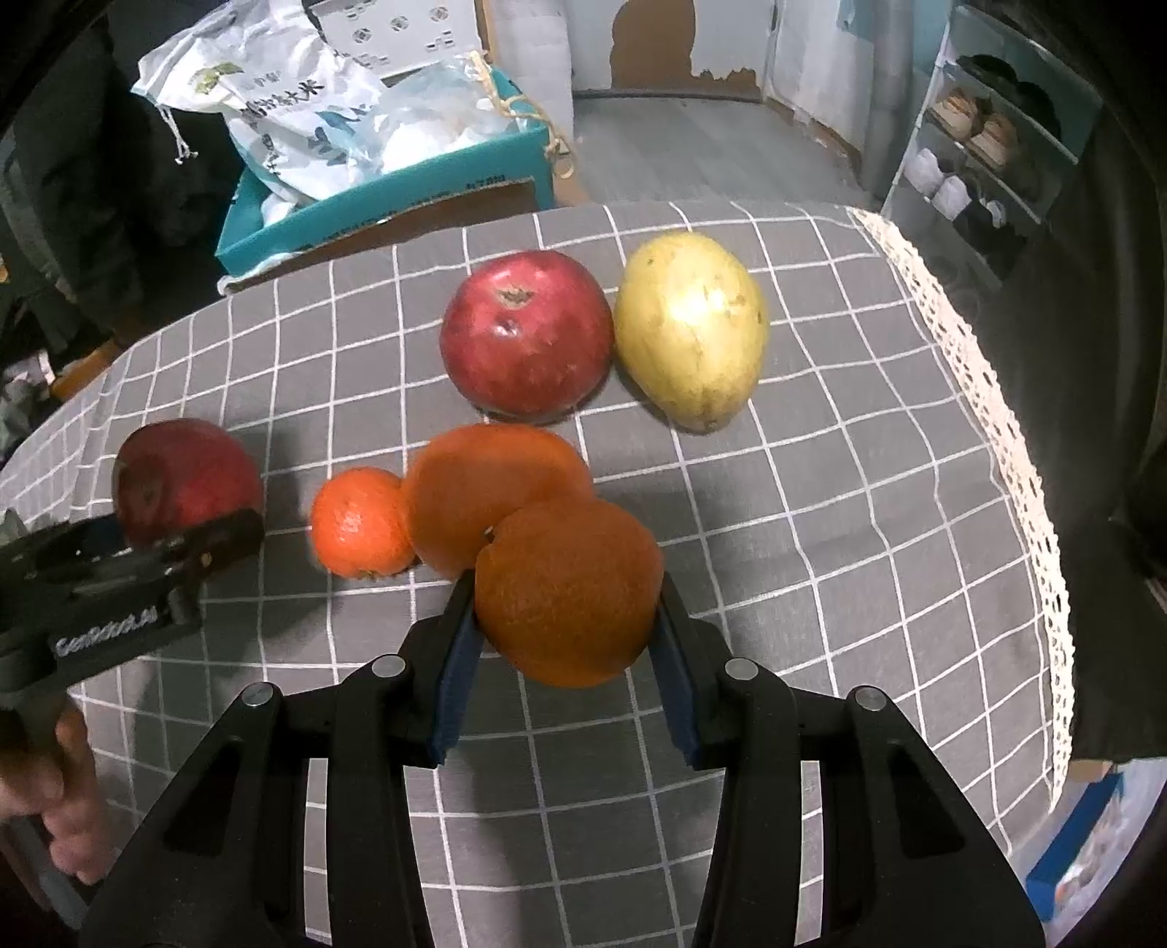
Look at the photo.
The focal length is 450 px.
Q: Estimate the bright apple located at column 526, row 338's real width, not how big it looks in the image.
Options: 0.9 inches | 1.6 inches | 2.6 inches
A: 2.6 inches
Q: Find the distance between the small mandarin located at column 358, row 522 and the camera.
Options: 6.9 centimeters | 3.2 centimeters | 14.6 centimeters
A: 14.6 centimeters
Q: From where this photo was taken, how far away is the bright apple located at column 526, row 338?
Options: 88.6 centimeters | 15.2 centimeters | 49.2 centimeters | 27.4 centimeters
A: 15.2 centimeters
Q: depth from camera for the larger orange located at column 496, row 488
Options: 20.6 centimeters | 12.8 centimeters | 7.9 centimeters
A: 12.8 centimeters
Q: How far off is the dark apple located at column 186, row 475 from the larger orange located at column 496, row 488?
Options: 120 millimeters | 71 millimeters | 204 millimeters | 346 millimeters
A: 120 millimeters
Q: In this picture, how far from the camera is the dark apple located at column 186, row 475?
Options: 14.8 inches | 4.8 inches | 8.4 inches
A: 4.8 inches
